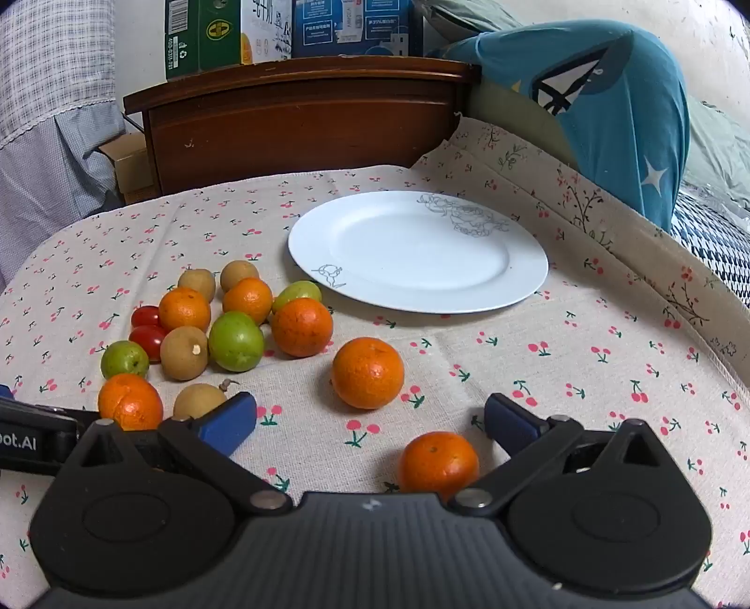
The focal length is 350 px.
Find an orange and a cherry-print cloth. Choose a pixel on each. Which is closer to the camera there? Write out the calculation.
Orange: at (368, 368), depth ≈ 14.4 cm
Cherry-print cloth: at (628, 328), depth ≈ 19.8 cm
Depths: 14.4 < 19.8
Closer to the camera: orange
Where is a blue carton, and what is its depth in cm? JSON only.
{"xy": [326, 26], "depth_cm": 49.8}
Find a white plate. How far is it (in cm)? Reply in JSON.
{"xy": [420, 252], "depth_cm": 26.6}
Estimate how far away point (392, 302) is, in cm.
20.1
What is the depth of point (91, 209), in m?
0.49
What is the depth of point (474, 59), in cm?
36.6
